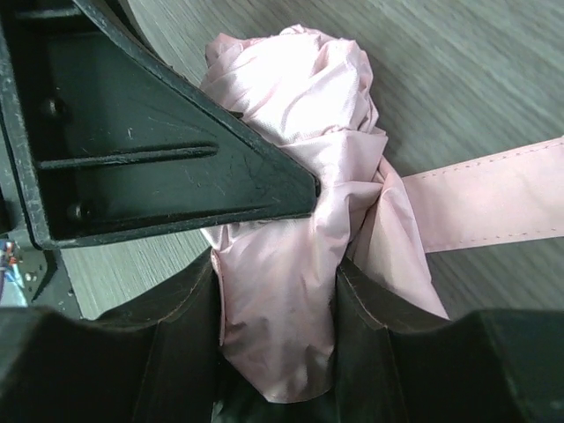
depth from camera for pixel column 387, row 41 13.5 cm.
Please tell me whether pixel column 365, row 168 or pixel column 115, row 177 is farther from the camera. Pixel column 365, row 168.
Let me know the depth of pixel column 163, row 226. 10.3 cm.
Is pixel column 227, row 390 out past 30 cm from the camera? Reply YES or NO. NO.
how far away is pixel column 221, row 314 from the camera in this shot 12.2 cm.
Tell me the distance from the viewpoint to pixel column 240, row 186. 10.8 cm.
